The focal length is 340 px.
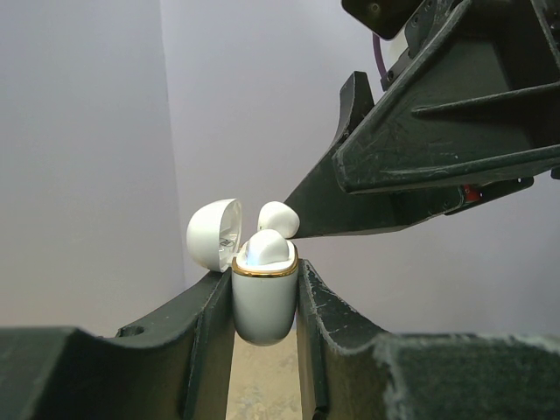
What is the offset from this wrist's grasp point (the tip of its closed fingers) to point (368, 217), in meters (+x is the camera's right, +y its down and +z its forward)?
(0.051, -0.022, 0.029)

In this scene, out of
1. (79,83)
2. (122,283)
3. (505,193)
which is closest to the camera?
(505,193)

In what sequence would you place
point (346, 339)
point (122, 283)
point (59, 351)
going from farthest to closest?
point (122, 283) > point (346, 339) > point (59, 351)

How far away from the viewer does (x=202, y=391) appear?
0.245 ft

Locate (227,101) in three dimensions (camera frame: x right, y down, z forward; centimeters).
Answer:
(-12.7, -24.3, 73.9)

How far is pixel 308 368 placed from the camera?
0.238 feet

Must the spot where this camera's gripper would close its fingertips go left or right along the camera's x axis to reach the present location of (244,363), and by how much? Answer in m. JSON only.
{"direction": "left", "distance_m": 0.070}

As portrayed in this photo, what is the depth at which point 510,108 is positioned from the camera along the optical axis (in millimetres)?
111

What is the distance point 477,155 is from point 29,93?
65.1 cm

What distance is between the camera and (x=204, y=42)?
724 millimetres

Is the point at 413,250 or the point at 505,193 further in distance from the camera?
the point at 413,250

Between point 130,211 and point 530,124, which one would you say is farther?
point 130,211

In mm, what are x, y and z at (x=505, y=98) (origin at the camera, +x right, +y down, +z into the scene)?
(71, -37, 109)

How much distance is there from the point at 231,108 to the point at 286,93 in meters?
0.135

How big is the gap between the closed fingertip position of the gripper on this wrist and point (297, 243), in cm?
61.3

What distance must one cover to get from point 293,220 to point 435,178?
65mm

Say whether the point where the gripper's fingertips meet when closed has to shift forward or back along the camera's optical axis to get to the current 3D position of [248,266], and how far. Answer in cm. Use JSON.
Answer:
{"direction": "back", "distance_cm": 3.8}

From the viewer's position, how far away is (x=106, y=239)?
690 millimetres

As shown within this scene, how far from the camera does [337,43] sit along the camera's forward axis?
2.016 feet

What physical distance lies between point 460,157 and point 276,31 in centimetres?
64.6

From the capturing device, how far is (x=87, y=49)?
607mm

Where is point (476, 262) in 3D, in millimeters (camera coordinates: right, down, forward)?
(349, 92, 619)

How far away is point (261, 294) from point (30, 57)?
24.85 inches

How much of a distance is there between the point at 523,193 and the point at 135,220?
2.486ft

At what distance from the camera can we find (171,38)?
755 mm

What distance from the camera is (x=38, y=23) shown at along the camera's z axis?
528 mm

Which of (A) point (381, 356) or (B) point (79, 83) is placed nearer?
(A) point (381, 356)
